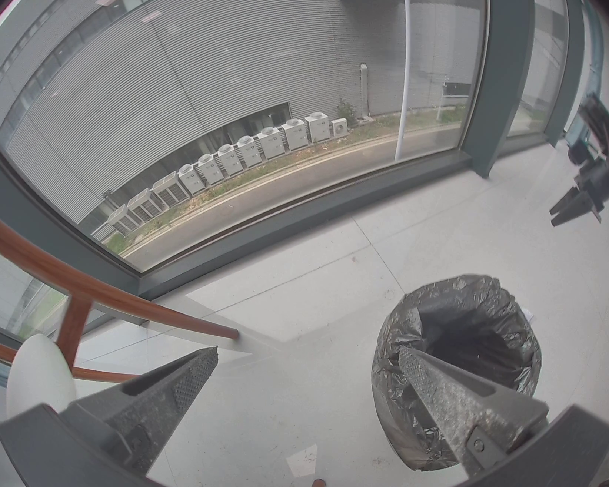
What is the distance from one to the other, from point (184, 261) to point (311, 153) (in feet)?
1.682

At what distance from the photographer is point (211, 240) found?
58.4 cm

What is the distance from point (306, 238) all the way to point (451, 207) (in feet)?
1.713

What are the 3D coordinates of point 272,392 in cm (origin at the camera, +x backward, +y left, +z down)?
(-36.6, 7.3, 34.4)

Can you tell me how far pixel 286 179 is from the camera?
54.2cm

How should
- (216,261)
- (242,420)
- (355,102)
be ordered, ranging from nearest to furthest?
(242,420), (355,102), (216,261)

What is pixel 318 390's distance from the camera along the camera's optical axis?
35.7 cm

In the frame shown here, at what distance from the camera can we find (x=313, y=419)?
1.054 ft

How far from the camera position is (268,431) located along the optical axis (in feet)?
1.027

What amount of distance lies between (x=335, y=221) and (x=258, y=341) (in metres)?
0.420

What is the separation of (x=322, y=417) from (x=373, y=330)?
0.764ft

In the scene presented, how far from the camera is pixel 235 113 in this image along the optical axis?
363mm

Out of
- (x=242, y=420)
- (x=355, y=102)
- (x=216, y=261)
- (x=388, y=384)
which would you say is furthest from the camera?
(x=216, y=261)

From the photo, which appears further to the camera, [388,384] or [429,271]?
[429,271]

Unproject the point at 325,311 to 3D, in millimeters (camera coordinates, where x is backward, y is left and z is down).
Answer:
(-461, -52, 168)

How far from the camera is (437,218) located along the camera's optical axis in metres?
0.560

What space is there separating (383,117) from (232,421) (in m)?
0.907

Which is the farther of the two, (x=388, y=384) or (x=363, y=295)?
(x=363, y=295)

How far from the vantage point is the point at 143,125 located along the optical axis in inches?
11.47

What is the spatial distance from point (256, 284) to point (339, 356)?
0.297 metres

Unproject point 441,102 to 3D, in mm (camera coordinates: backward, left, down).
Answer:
(-489, -464, -491)

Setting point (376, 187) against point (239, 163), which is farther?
point (376, 187)

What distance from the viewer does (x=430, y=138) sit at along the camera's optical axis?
597 mm
